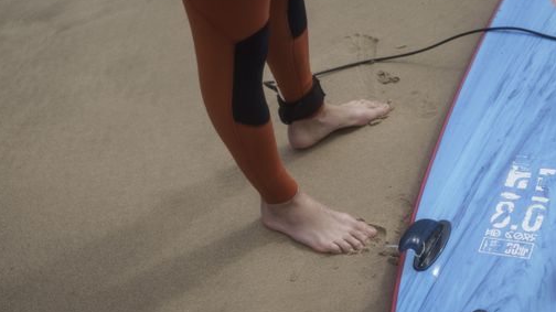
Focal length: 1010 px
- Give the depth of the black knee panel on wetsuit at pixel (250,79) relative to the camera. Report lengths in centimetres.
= 207
